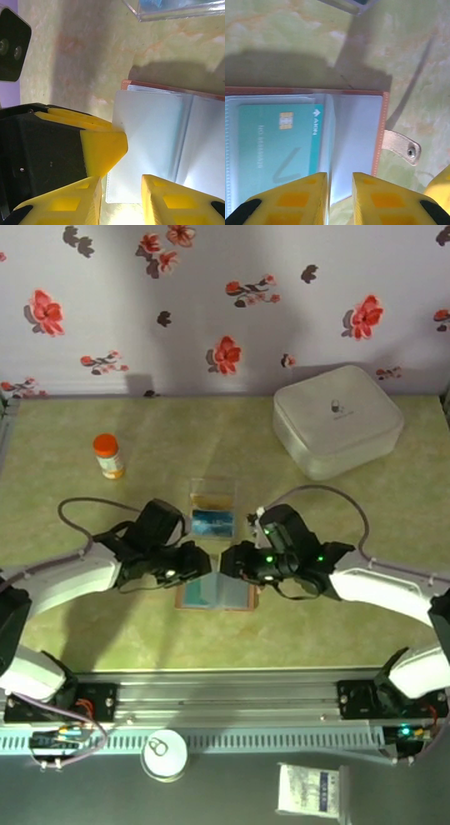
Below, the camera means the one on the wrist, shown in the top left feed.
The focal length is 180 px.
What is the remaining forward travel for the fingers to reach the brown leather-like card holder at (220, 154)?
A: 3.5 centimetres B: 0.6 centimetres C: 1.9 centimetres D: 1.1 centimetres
A
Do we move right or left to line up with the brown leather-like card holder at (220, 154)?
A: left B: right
B
